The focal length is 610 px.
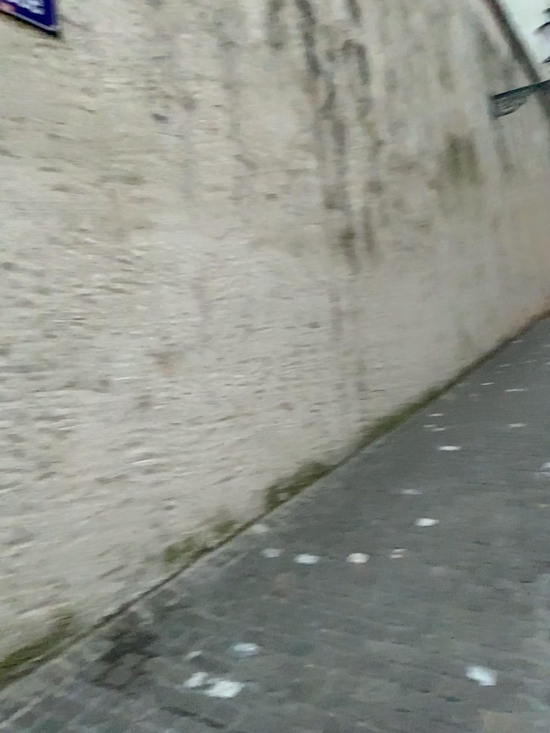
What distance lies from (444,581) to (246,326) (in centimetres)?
166

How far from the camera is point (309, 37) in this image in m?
4.28

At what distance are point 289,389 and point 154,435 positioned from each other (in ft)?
3.80

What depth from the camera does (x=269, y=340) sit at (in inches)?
143

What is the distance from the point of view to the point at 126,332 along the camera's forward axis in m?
2.72

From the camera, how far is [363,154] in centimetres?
487

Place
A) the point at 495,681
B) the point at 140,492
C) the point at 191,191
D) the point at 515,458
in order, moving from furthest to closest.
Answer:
the point at 515,458 → the point at 191,191 → the point at 140,492 → the point at 495,681

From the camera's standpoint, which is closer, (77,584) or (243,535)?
(77,584)

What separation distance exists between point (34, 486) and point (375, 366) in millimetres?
3078

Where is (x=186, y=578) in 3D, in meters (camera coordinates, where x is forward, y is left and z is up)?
(2.83, 0.41, -1.02)

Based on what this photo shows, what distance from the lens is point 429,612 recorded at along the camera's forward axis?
96.4 inches

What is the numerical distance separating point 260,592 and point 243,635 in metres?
0.32

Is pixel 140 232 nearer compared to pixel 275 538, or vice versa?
pixel 140 232

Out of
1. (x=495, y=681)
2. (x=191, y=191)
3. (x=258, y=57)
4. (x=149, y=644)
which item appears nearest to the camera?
(x=495, y=681)

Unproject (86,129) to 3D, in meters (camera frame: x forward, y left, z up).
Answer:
(2.62, 0.81, 0.99)

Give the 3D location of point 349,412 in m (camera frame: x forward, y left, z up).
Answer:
(4.39, -0.55, -0.39)

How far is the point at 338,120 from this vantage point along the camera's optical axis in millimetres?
4543

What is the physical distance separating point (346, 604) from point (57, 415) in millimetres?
1418

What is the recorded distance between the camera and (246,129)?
3.61 m

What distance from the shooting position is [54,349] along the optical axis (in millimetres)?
2402

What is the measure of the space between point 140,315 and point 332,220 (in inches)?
80.4

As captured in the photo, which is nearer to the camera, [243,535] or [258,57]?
[243,535]

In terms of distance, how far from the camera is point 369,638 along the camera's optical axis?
7.58 feet
